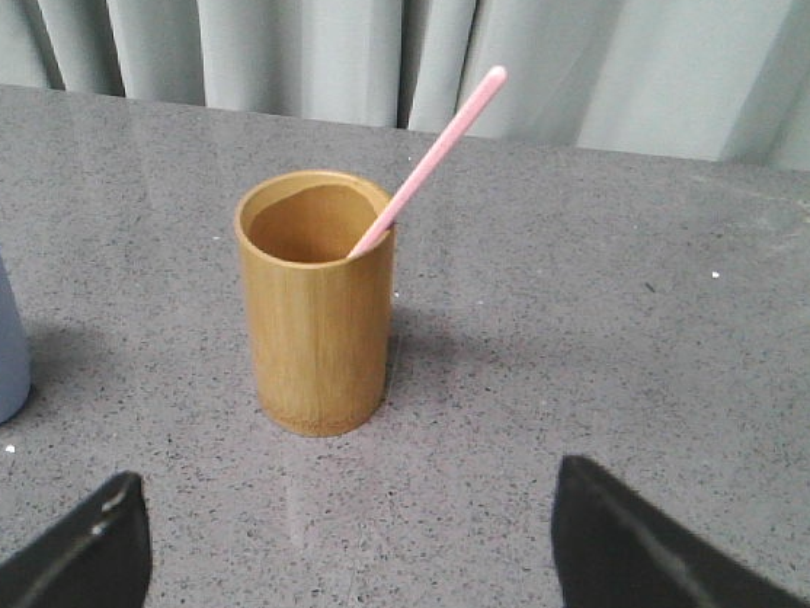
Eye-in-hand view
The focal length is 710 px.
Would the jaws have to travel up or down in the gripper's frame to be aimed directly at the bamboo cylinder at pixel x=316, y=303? Down
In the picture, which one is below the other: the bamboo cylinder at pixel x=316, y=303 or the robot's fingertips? The robot's fingertips
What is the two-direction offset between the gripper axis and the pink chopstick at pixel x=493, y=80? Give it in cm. 5.3 cm right and 6.1 cm up
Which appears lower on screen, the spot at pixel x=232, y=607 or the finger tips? The spot at pixel x=232, y=607
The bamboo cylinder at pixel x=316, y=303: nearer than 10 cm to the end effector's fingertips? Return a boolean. False
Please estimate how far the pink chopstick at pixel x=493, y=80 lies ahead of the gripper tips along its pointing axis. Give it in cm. Around 19.8 cm
